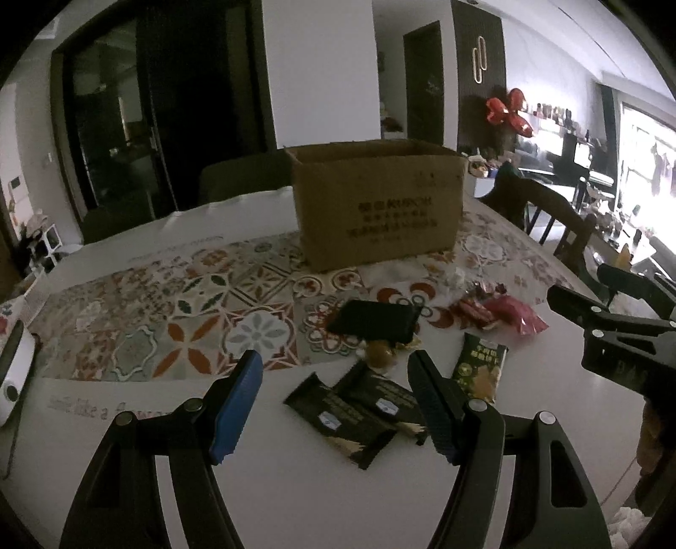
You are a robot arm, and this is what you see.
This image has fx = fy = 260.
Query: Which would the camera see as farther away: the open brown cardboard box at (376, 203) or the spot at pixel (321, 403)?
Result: The open brown cardboard box at (376, 203).
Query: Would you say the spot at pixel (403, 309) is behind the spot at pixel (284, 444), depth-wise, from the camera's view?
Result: Yes.
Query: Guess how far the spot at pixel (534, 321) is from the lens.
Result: 225 mm.
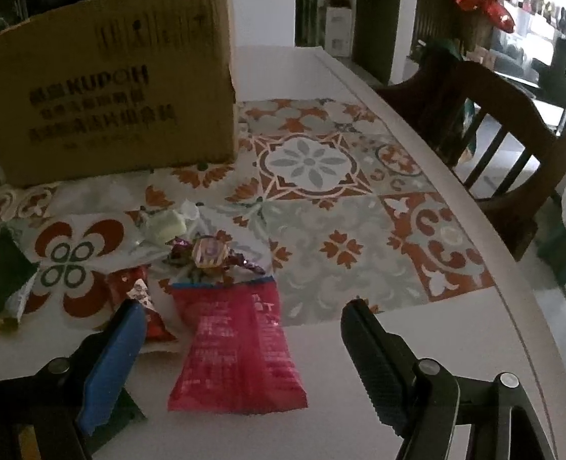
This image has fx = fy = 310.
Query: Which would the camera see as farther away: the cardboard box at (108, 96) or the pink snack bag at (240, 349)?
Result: The cardboard box.
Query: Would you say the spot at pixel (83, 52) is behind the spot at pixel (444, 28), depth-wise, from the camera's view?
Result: No.
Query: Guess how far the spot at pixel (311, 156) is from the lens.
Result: 269 mm.
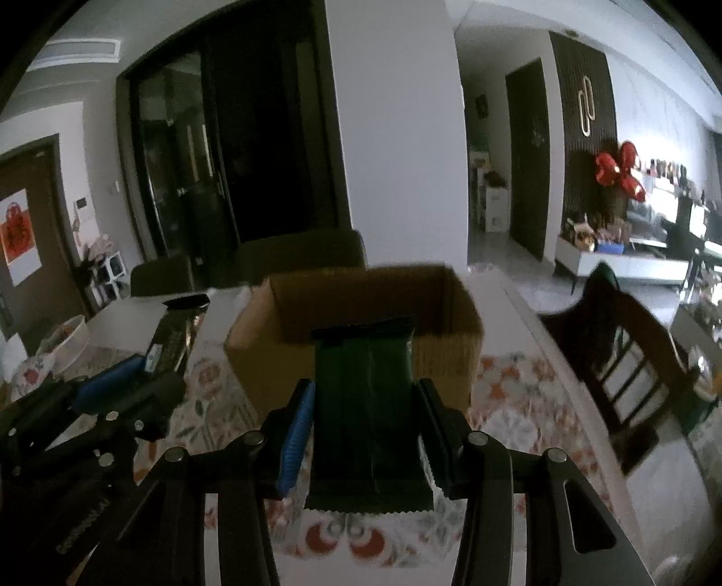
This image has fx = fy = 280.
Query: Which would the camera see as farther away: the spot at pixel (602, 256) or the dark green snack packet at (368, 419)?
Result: The spot at pixel (602, 256).
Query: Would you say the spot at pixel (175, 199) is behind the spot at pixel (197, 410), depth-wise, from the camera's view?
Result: Yes.
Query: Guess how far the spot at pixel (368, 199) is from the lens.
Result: 1274 mm.
